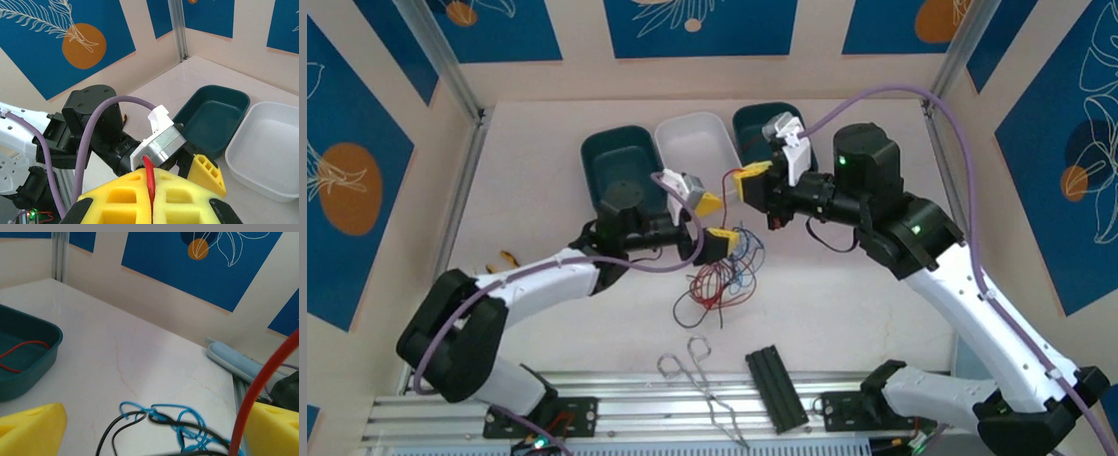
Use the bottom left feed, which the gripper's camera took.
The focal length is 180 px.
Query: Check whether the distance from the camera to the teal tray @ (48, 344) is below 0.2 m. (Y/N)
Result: N
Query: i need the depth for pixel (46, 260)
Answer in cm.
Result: roughly 64 cm
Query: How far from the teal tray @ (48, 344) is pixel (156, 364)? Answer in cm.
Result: roughly 25 cm
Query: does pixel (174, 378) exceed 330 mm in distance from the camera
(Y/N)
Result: Y
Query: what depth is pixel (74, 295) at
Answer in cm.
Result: roughly 62 cm
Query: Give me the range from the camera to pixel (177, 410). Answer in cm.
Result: roughly 37 cm
